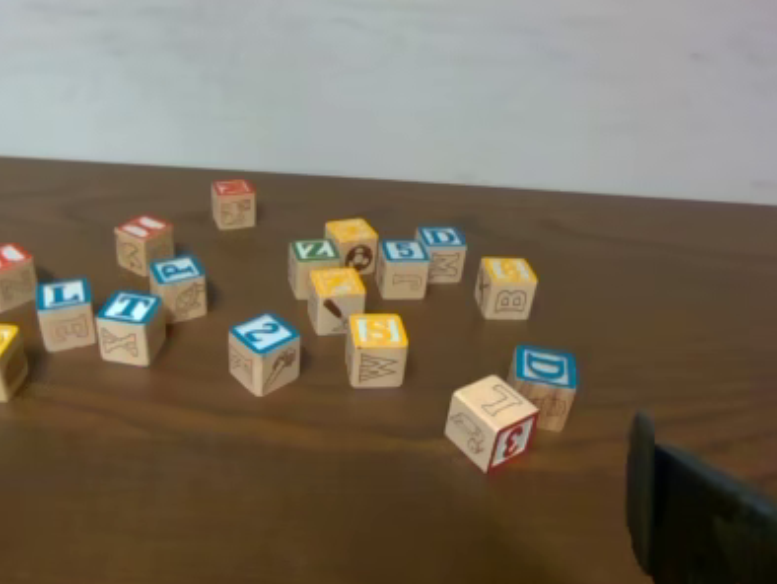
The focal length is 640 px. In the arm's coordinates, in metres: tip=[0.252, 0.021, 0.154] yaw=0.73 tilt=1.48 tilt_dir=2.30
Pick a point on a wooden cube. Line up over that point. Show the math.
Wooden cube: at (490, 429)
Where the gripper would land: below the picture
Error right in the picture ≈ 0.089 m
Error up in the picture ≈ 0.161 m
Picture right, in the arm's axes = (cos(yaw), sin(yaw)) = (cos(0.73), sin(0.73)) = (0.745, 0.667)
Picture up, in the arm's axes = (-sin(yaw), cos(yaw)) = (-0.667, 0.745)
Move = error right * picture right + error up * picture up = 0.089 * (0.745, 0.667) + 0.161 * (-0.667, 0.745) = (-0.041, 0.179) m
Target = tip + move = (0.252, 0.021) + (-0.041, 0.179) = (0.211, 0.200) m
Length of the move = sqrt((-0.041)^2 + 0.179^2) = 0.184 m
Lined up already (within 0.02 m)? 0.184 >= 0.02, so no
